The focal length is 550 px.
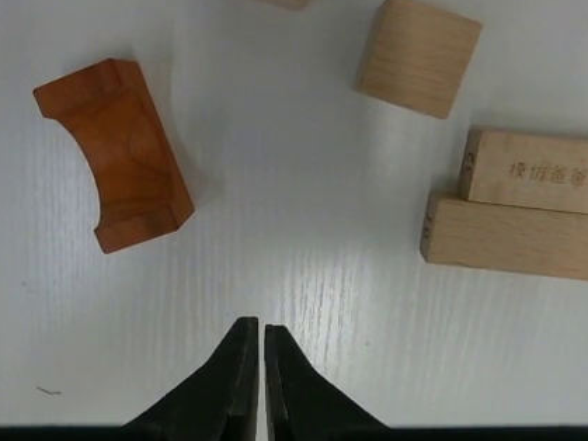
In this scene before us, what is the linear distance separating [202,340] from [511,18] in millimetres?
167

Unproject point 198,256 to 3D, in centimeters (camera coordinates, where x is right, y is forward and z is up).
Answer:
(-3.8, 22.0, -1.4)

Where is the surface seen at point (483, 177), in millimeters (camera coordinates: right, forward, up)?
(66, 197, 15)

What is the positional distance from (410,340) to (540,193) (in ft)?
0.248

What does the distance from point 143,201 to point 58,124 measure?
49mm

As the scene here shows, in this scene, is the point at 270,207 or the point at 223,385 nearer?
the point at 223,385

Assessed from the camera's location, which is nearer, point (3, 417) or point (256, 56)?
point (256, 56)

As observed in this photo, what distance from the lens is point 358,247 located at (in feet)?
0.715

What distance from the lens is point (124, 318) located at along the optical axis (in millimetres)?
226

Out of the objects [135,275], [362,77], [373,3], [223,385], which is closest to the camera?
[223,385]

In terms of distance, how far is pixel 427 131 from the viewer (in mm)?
208

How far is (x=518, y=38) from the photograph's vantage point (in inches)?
7.87

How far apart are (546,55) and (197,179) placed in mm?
133

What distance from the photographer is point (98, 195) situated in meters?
0.203

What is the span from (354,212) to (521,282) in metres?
0.072

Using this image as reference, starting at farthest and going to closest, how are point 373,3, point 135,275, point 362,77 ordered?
point 135,275
point 373,3
point 362,77

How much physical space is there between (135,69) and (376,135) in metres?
0.090

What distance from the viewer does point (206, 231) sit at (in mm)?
218

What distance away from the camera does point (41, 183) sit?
21.4 cm

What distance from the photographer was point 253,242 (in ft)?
0.716

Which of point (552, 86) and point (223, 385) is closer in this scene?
point (223, 385)

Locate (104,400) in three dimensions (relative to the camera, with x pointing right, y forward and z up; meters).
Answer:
(-0.084, 0.235, -0.080)

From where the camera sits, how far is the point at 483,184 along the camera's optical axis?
0.198 metres
